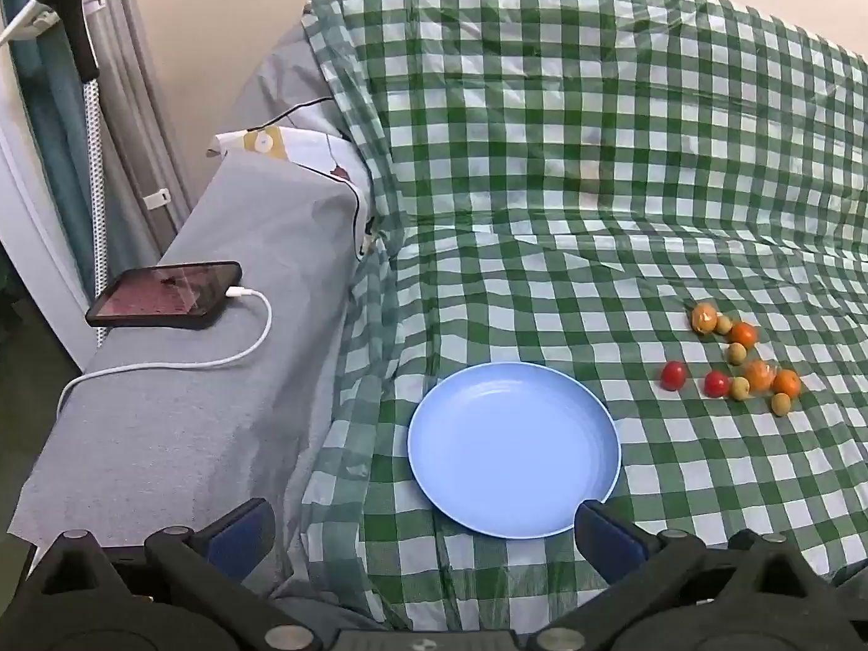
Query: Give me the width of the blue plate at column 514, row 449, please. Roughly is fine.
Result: Approximately 21 centimetres.
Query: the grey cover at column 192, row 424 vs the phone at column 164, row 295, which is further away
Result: The phone.
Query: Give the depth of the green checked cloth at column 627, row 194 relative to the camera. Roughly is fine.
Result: Approximately 69 centimetres.
